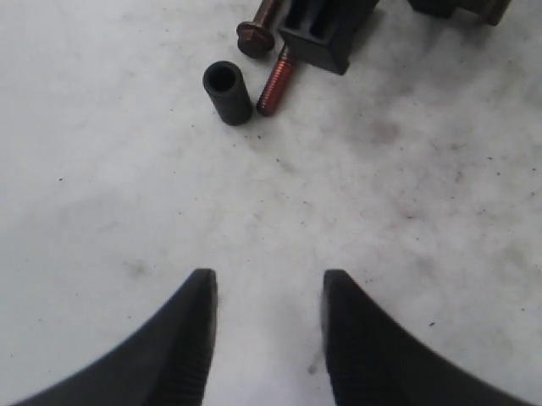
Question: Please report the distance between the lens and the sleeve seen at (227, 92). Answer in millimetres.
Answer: 182 mm

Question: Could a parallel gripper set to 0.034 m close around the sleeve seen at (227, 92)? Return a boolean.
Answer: true

